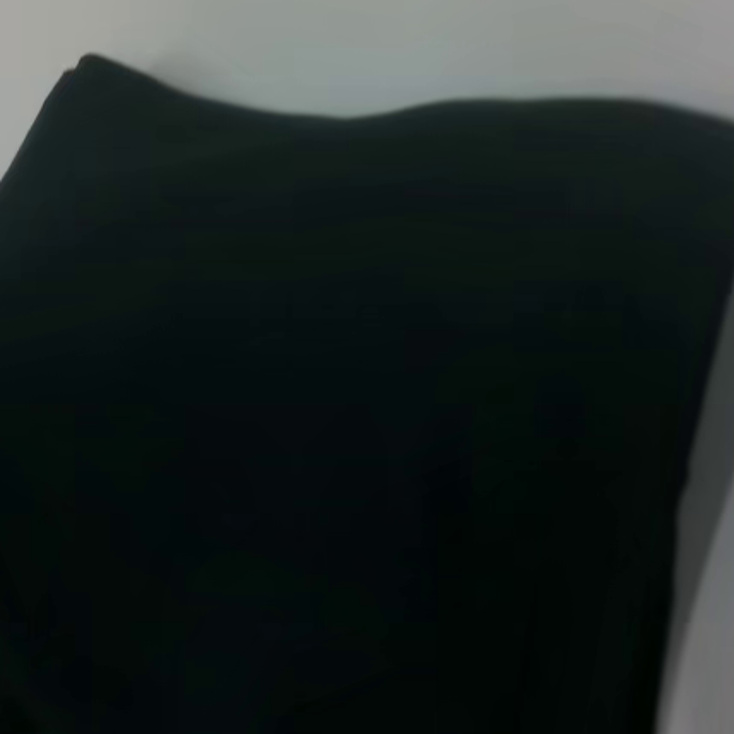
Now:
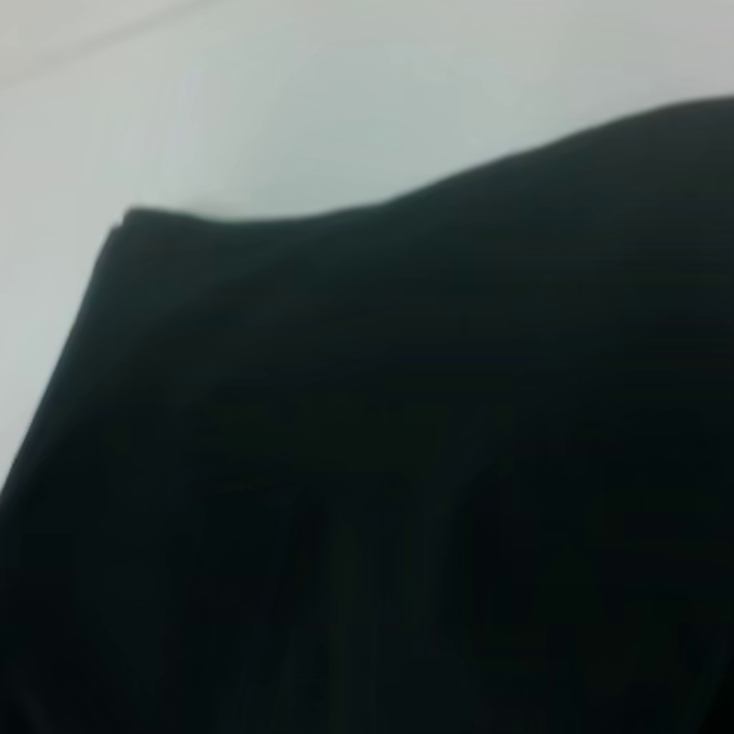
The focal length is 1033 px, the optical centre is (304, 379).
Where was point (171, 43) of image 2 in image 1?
out of view
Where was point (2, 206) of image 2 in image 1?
out of view
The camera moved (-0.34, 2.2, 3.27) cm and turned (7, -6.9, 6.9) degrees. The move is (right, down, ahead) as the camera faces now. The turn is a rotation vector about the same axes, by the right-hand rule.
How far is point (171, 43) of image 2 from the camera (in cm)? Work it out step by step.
Match in image 1: out of view, so can't triangulate
Depth ≈ 47.5 cm
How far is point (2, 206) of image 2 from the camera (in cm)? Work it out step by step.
Match in image 1: out of view, so can't triangulate
Depth ≈ 53.0 cm
